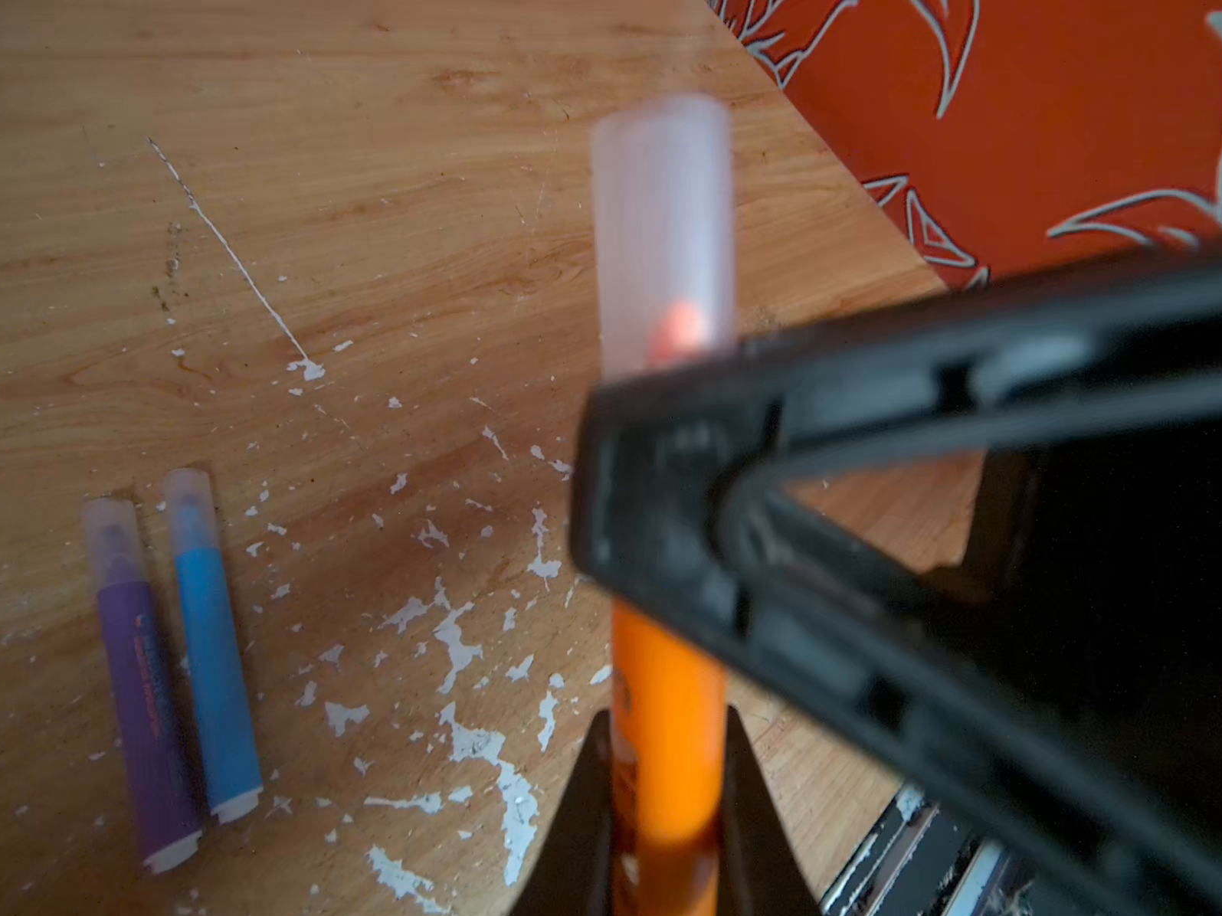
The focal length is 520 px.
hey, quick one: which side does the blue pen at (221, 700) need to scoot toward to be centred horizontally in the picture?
Right
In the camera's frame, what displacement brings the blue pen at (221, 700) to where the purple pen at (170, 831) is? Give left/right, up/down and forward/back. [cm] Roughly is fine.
0 centimetres left; 3 centimetres down; 2 centimetres back
